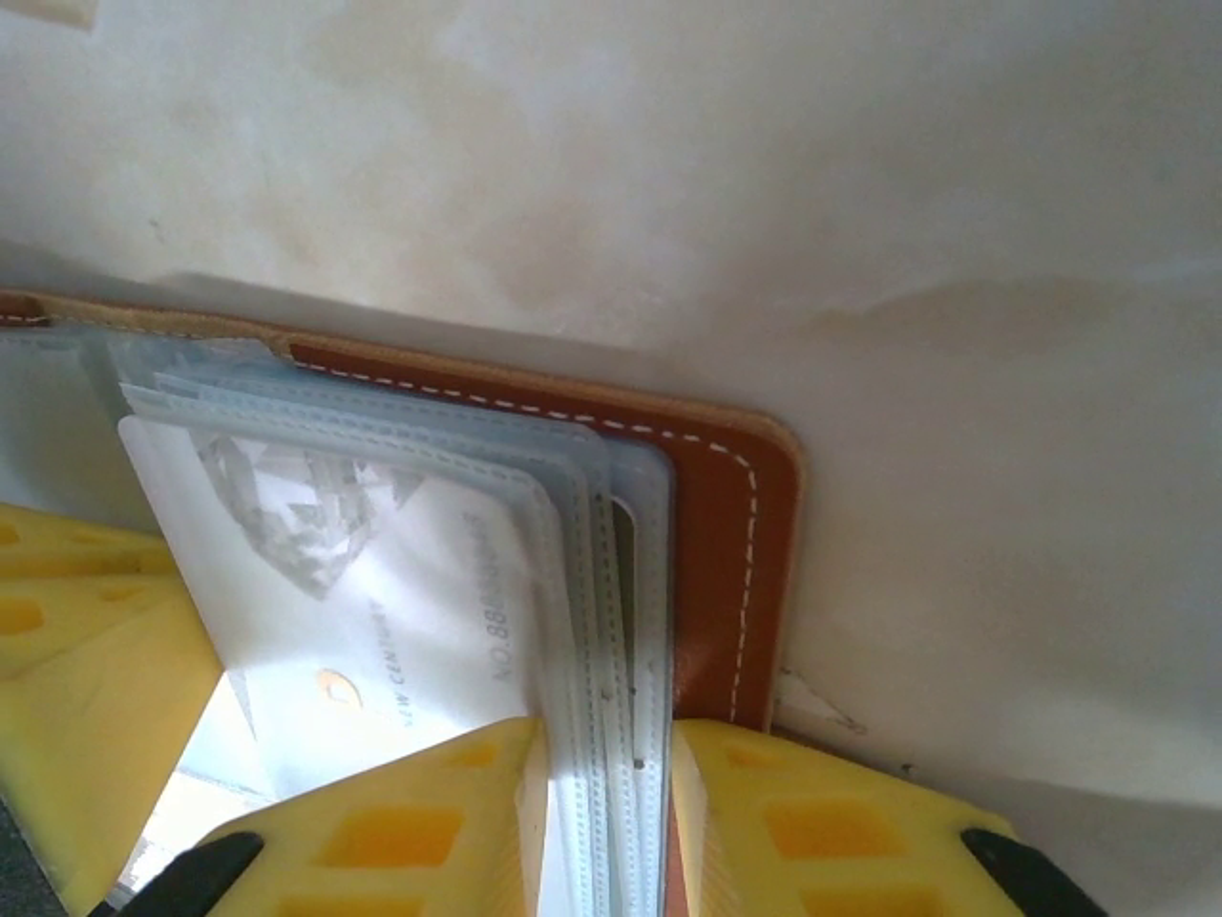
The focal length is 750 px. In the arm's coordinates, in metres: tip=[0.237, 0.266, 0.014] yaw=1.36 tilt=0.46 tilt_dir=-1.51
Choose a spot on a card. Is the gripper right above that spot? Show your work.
Card: at (382, 593)
Where the gripper would land: (616, 750)
Error right in the picture ~ -0.029 m
Error up in the picture ~ 0.018 m
Picture right, in the arm's axes = (cos(yaw), sin(yaw)) = (cos(1.36), sin(1.36)) = (0.209, 0.978)
Picture up, in the arm's axes = (-sin(yaw), cos(yaw)) = (-0.978, 0.209)
Move = error right * picture right + error up * picture up = -0.029 * (0.209, 0.978) + 0.018 * (-0.978, 0.209) = (-0.024, -0.025) m
Target = tip + move = (0.237, 0.266) + (-0.024, -0.025) = (0.213, 0.241) m
Length of the move = sqrt((-0.024)**2 + (-0.025)**2) = 0.035 m
Lined up (within 0.02 m)? 0.035 >= 0.02, so no
